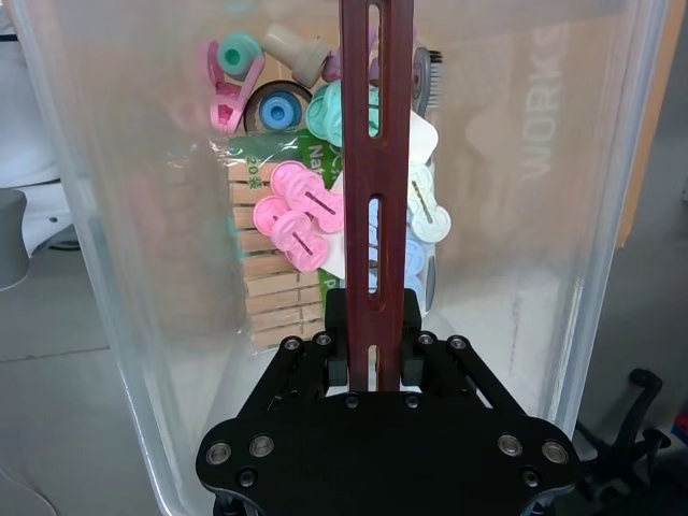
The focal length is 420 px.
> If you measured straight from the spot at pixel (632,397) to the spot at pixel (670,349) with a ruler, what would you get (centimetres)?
22.4 centimetres
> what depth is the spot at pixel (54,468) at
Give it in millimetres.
1213 millimetres
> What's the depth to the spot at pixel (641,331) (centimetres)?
142.7 centimetres
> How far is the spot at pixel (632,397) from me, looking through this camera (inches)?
61.7 inches
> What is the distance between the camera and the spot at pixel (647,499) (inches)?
45.1 inches
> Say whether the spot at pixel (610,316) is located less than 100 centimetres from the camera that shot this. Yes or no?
no
